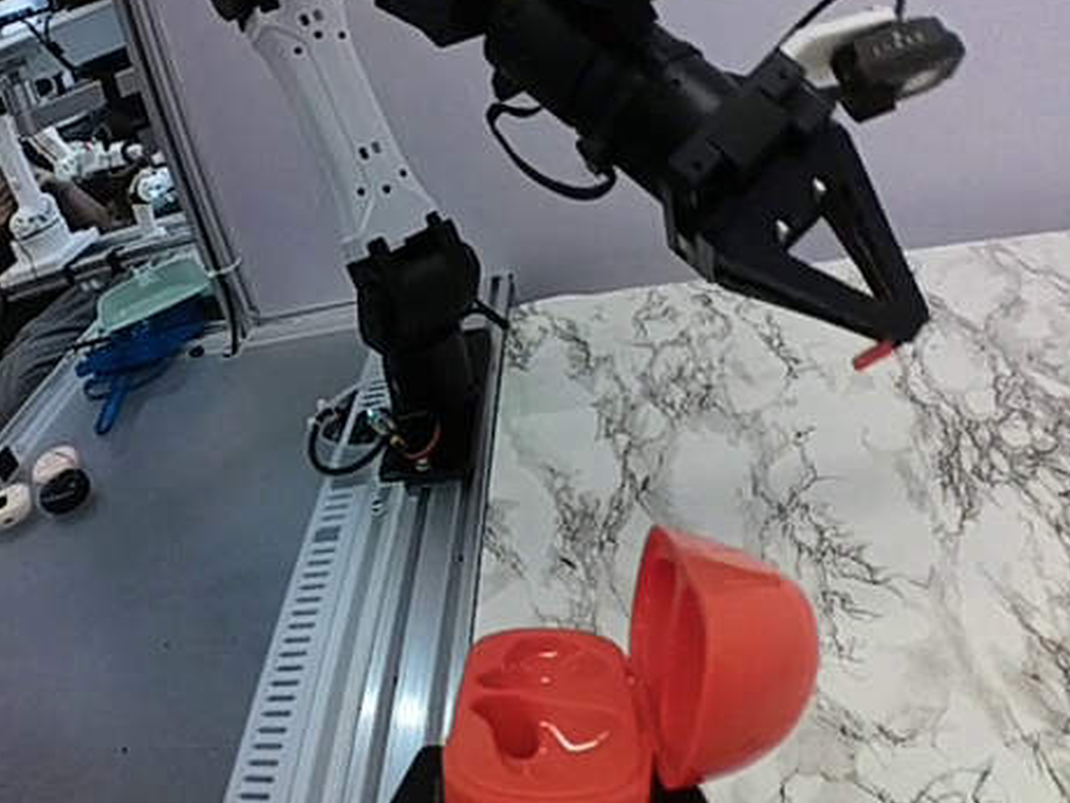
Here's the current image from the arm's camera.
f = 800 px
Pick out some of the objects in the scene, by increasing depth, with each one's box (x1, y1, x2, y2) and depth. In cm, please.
- black round object: [39, 469, 91, 515], 60.3 cm
- white round object: [30, 446, 81, 487], 64.5 cm
- blue plastic object: [77, 302, 207, 436], 79.3 cm

